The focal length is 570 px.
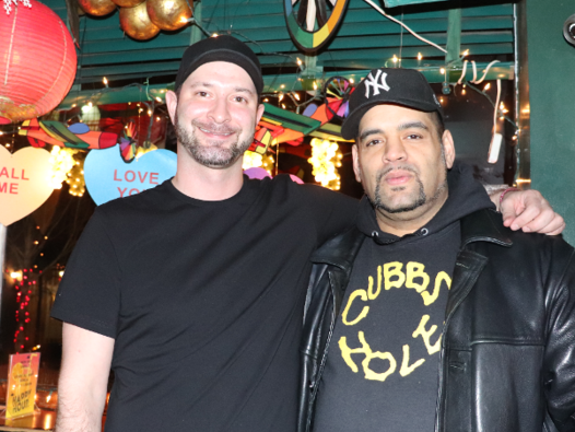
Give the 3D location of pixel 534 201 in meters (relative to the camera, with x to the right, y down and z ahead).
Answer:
(0.77, -0.04, 1.76)

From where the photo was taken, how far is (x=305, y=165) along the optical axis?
4538mm

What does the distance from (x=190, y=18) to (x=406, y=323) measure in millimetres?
2430

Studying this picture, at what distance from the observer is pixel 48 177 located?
13.5 ft

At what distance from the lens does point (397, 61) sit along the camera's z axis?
3.53m

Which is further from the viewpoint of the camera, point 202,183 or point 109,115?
point 109,115

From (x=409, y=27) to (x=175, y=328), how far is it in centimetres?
257

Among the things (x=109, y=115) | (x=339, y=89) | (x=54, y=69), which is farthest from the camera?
(x=109, y=115)

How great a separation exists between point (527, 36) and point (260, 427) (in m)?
2.18

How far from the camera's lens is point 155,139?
3.80 metres

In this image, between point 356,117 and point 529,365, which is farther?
point 356,117

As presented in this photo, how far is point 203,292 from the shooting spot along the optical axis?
5.75ft

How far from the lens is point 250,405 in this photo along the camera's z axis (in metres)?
1.69

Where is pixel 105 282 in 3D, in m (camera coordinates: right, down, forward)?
(-0.56, 0.21, 1.74)

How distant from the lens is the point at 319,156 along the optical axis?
4.29m

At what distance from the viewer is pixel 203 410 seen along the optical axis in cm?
166

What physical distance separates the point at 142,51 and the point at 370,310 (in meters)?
2.80

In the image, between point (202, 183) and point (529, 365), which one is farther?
point (202, 183)

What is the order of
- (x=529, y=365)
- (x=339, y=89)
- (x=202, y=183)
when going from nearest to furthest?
1. (x=529, y=365)
2. (x=202, y=183)
3. (x=339, y=89)

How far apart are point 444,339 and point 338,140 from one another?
2.67 m

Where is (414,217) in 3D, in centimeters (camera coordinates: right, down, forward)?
(42, 0, 185)

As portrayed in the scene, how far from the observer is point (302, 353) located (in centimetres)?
183

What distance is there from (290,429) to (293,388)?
12 cm
